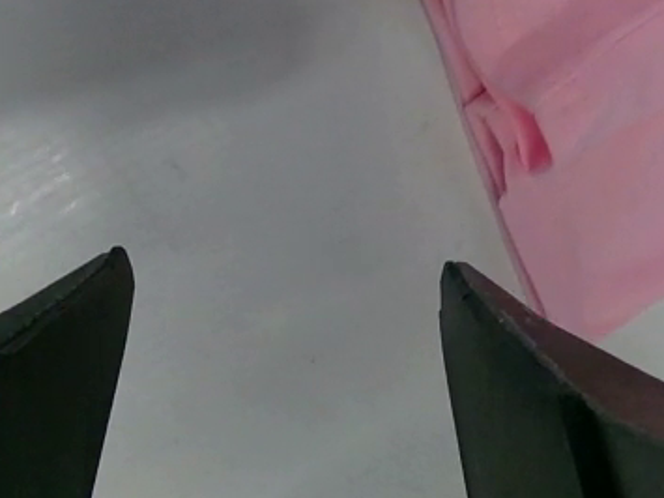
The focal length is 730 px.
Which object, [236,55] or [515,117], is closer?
[236,55]

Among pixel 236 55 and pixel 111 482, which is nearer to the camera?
pixel 236 55

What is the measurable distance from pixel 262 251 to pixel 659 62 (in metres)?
0.15

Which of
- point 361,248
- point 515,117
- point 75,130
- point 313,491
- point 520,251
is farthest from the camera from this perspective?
point 313,491

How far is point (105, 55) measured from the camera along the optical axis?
187 millimetres

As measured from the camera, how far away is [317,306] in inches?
9.84

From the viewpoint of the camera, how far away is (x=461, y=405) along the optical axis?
13.3 centimetres

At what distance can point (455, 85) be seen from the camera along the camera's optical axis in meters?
0.23

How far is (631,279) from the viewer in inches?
11.67

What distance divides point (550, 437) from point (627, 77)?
0.594ft

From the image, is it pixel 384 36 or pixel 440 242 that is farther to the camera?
pixel 440 242

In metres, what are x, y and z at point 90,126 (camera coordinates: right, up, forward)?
(-0.066, 0.033, 0.195)

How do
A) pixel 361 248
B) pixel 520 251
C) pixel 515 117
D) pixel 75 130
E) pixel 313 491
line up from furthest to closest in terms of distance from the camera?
1. pixel 313 491
2. pixel 520 251
3. pixel 361 248
4. pixel 515 117
5. pixel 75 130

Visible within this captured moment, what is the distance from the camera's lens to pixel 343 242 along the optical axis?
241mm

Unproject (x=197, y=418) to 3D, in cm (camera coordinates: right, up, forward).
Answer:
(-4.6, -5.8, 25.6)

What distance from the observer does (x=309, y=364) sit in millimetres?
261

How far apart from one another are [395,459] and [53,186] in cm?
17.5

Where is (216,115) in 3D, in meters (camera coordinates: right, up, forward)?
(-0.033, 0.038, 0.206)

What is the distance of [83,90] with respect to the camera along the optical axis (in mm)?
190

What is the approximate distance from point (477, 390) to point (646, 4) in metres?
0.17

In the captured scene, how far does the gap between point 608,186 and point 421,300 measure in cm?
8.1

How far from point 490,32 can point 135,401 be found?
0.535 ft

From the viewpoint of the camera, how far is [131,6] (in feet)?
0.60
